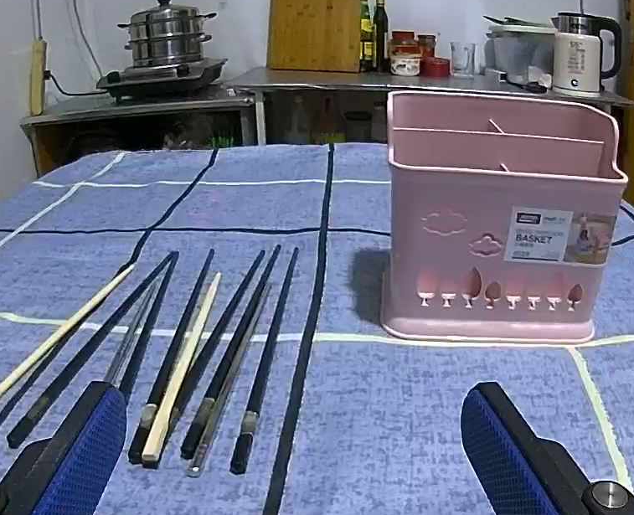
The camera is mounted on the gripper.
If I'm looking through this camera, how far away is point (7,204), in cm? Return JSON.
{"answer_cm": 56.6}

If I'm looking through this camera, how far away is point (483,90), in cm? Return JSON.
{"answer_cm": 128.9}

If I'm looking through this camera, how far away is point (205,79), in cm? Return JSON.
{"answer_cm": 144.7}

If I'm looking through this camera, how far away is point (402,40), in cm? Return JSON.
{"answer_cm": 161.4}

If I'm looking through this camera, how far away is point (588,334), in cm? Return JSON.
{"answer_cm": 30.6}

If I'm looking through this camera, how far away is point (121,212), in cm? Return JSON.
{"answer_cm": 52.8}

